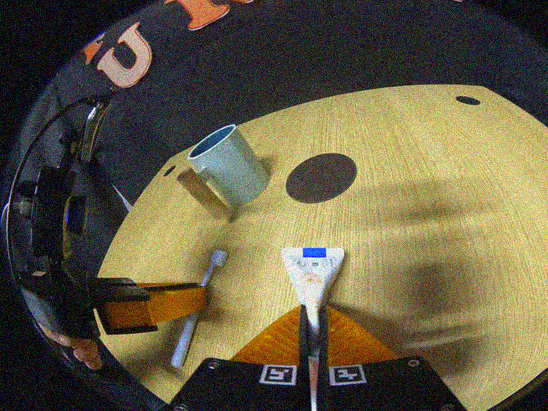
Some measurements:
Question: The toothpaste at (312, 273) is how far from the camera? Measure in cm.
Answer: approximately 14.9 centimetres

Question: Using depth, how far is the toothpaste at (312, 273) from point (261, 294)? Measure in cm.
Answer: approximately 6.6 centimetres

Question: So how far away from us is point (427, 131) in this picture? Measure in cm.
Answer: approximately 22.3 centimetres

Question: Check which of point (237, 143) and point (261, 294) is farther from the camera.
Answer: point (237, 143)

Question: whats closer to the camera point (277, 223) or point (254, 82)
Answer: point (277, 223)

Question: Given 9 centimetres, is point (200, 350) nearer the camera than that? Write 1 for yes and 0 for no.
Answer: 0

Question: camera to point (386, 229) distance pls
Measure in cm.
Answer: approximately 16.7 centimetres

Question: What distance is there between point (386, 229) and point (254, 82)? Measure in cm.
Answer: approximately 51.0 centimetres

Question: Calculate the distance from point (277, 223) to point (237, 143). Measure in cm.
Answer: approximately 12.0 centimetres

